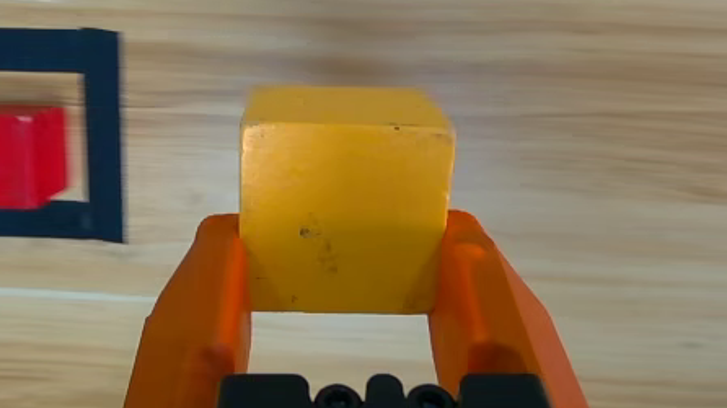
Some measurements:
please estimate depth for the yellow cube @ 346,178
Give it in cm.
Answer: Estimated at 12.2cm.
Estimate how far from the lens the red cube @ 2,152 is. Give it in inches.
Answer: Approximately 10.6in.
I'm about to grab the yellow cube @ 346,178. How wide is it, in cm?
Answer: I'd estimate 4.0cm.
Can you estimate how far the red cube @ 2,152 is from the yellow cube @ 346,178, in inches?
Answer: Looks like 7.9in.
